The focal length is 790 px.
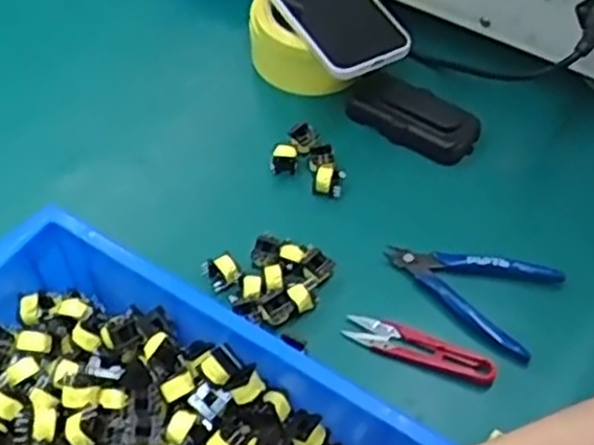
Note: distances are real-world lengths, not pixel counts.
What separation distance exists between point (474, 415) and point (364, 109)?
9.90 inches

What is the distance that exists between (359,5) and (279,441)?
1.184 feet

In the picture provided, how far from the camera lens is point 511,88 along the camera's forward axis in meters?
0.606

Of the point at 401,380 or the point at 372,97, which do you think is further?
the point at 372,97

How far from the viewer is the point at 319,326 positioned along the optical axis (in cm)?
53.5

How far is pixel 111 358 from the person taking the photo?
1.504ft

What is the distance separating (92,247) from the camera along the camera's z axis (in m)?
0.473

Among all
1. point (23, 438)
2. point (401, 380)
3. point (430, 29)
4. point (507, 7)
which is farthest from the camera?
point (430, 29)

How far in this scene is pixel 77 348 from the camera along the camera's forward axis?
0.466m

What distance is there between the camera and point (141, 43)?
704mm

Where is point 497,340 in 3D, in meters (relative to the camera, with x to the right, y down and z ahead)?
(0.134, 0.079, 0.526)

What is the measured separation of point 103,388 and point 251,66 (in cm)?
32.7

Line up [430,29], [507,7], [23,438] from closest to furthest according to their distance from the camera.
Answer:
[23,438] → [507,7] → [430,29]

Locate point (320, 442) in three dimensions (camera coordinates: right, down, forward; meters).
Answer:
(0.013, 0.124, 0.446)

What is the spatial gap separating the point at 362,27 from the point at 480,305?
254 mm

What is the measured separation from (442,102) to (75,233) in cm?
31.1

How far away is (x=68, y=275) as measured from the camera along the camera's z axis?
51.9 cm

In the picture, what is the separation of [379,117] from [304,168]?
7.5 centimetres

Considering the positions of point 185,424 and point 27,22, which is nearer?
point 185,424

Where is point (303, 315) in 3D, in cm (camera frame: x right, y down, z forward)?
(0.5, 6.4, 53.7)

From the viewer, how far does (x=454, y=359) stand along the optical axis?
1.696 ft

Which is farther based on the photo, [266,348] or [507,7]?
[507,7]

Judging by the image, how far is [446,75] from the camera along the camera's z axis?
647 millimetres
